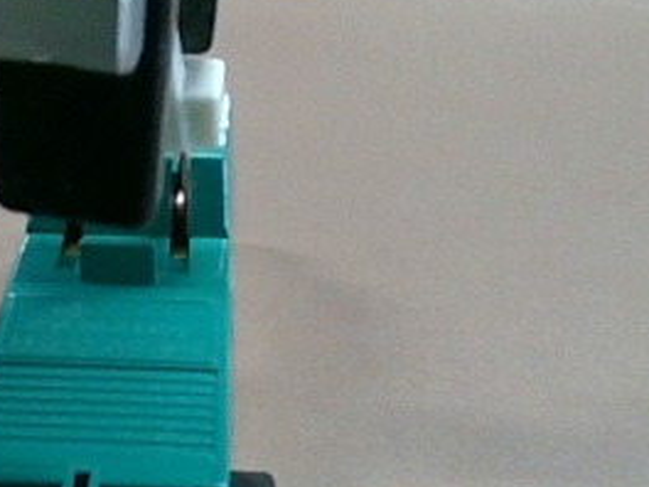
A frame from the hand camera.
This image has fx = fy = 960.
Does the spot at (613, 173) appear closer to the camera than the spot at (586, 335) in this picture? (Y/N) N
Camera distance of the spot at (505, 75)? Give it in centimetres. ~39.3 centimetres
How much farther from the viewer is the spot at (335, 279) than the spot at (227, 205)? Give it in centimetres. ~4.8 centimetres
